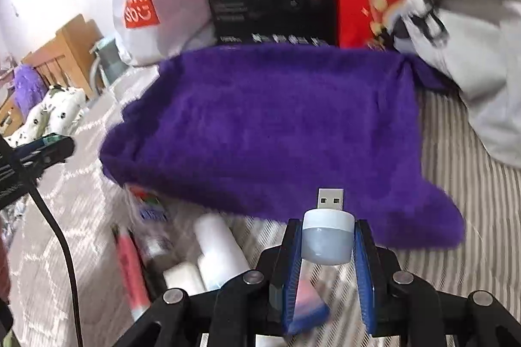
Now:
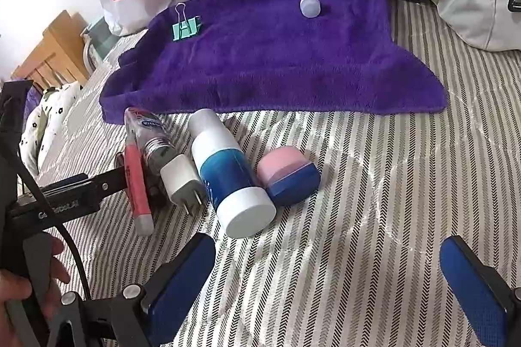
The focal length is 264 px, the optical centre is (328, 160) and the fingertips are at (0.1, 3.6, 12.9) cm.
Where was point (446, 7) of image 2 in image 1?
[478, 115]
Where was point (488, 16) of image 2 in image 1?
out of view
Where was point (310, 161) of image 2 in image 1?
[321, 296]
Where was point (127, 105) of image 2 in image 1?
[127, 175]
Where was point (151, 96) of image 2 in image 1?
[153, 171]
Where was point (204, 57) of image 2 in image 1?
[214, 130]
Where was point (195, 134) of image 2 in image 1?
[202, 249]
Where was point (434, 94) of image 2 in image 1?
[453, 229]
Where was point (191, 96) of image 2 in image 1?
[198, 187]
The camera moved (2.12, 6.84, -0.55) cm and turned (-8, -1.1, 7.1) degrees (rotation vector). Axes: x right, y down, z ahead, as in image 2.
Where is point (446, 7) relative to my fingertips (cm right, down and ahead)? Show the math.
Same point in image 1: (478, 115)
Lens distortion: too large to triangulate
Estimated depth ~ 22.8 cm
Right of the camera ~ 12.7 cm
Down from the camera ~ -16.5 cm
Offset = (right, down, depth) - fingertips = (12.7, -16.5, 22.8) - (0.1, 3.6, 12.9) = (12.6, -20.1, 9.9) cm
Between the fingers? no
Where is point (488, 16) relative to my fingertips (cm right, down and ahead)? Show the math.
Same point in image 1: out of view, so can't triangulate
Estimated depth ~ 18.9 cm
Right of the camera ~ 15.2 cm
Down from the camera ~ -13.7 cm
Offset = (right, down, depth) - fingertips = (15.2, -13.7, 18.9) - (0.1, 3.6, 12.9) = (15.1, -17.3, 6.0) cm
Between the fingers? no
